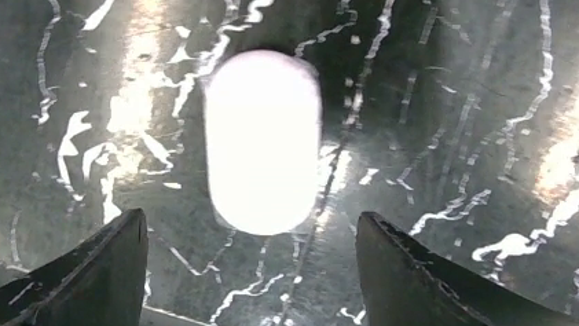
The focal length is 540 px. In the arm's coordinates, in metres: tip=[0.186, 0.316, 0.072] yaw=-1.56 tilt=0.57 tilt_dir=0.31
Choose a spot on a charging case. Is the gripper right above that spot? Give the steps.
Charging case: at (261, 142)
Where the gripper would land: (270, 170)
Gap right in the picture ≈ -0.003 m
Gap up in the picture ≈ 0.010 m
Picture right, in the arm's axes = (cos(yaw), sin(yaw)) = (cos(-1.56), sin(-1.56)) = (0.011, -1.000)
Picture up, in the arm's axes = (-sin(yaw), cos(yaw)) = (1.000, 0.011)
Move = gap right * picture right + gap up * picture up = -0.003 * (0.011, -1.000) + 0.010 * (1.000, 0.011) = (0.010, 0.003) m
Target = tip + move = (0.186, 0.316) + (0.010, 0.003) = (0.196, 0.319) m
Distance to move = sqrt(0.010^2 + 0.003^2) = 0.010 m
Lined up (within 0.02 m)? 0.010 < 0.02, so yes
